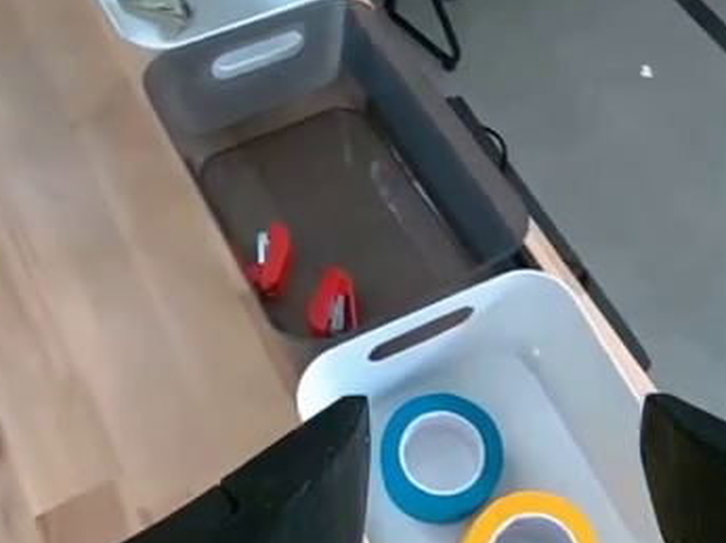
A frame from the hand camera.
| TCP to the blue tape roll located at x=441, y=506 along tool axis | 0.175m |
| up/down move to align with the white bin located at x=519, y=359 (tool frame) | down 0.107m |
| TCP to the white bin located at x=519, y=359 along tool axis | 0.250m |
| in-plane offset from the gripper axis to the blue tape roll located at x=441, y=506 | left 0.014m, down 0.150m |
